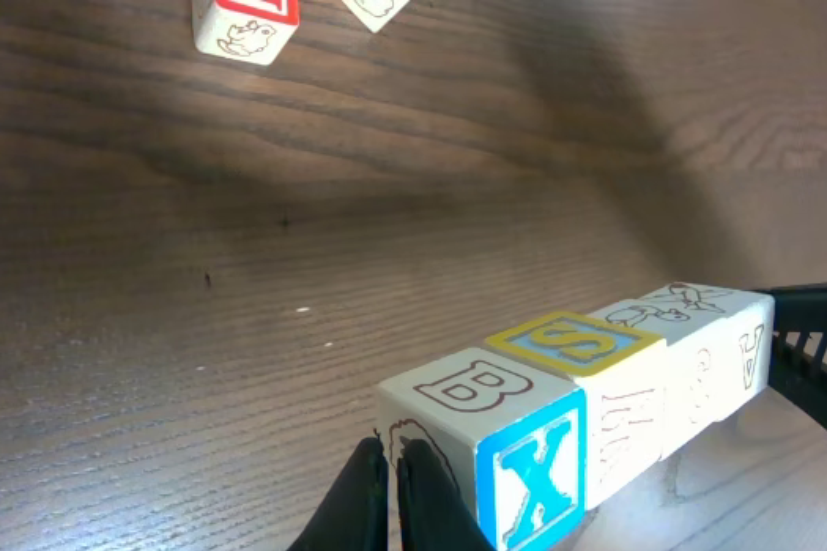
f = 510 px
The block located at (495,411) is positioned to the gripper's right.
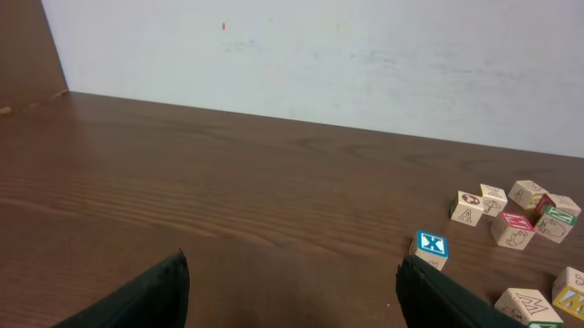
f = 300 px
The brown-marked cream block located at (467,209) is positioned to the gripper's right.
